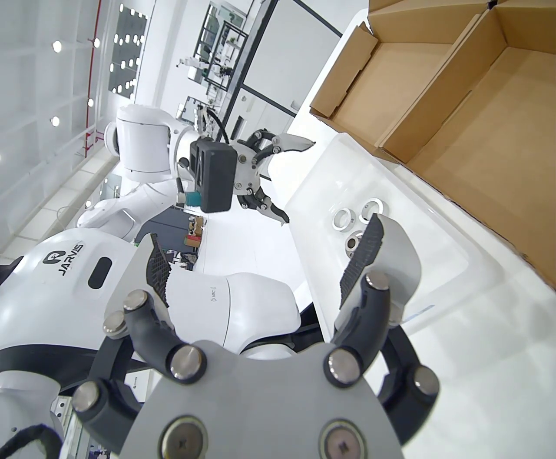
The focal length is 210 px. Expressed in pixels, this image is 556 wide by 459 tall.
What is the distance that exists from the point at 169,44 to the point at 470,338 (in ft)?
23.561

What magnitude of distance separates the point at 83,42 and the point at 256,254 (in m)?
6.116

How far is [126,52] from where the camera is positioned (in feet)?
16.440

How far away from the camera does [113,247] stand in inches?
16.60

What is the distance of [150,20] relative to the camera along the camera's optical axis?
4671 millimetres

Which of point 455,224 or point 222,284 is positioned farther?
point 222,284

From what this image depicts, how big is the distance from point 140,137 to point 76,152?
24.322 feet

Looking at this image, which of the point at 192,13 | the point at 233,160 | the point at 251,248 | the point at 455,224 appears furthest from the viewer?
the point at 192,13

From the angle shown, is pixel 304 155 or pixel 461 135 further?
pixel 304 155

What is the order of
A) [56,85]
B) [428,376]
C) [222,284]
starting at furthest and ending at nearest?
[56,85] > [222,284] > [428,376]

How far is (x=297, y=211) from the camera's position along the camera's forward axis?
18.20 inches

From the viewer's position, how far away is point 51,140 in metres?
4.532

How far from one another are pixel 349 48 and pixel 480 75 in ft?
1.074

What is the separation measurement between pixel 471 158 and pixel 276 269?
6.019 ft

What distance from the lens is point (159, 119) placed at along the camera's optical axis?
0.283 meters

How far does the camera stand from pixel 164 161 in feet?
1.024

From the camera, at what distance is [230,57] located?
3.694 m

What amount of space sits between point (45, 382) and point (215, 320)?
276 millimetres

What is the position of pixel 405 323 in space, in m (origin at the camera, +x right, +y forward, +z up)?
(0.192, 0.278, -0.143)

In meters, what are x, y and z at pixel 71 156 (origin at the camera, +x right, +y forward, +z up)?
(-5.184, 5.333, 1.698)

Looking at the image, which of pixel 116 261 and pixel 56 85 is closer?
pixel 116 261

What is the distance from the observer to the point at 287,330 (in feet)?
1.645

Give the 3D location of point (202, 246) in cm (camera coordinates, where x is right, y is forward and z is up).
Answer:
(-149.7, 477.7, -59.1)
